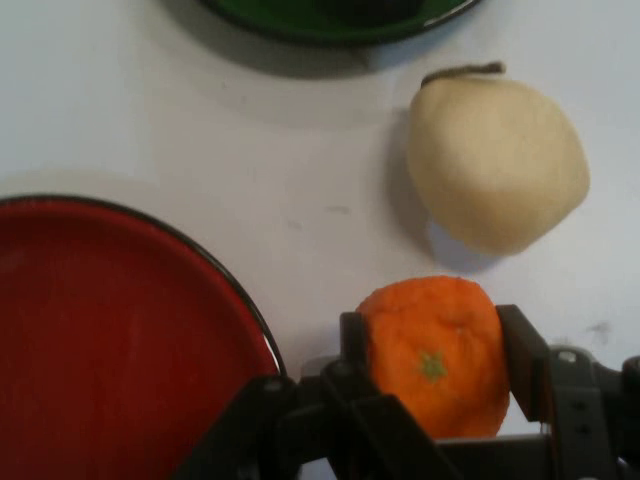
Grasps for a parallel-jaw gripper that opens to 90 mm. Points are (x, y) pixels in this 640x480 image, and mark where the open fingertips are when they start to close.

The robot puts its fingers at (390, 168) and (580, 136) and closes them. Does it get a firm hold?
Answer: Yes

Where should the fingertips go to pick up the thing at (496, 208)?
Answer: [[406, 214], [573, 119]]

